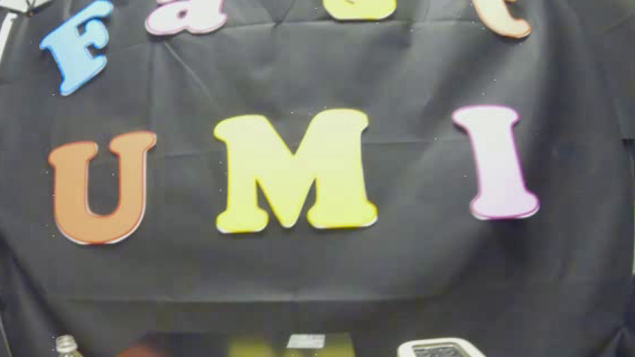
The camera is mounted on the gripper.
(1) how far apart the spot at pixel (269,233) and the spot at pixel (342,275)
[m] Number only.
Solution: 0.192
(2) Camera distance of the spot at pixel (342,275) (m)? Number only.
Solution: 0.756
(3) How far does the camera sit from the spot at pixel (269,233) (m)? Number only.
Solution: 0.779
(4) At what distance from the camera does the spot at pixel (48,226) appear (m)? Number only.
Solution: 0.774
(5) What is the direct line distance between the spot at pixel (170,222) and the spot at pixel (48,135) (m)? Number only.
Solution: 0.497
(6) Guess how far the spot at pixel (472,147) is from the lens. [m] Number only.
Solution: 0.787
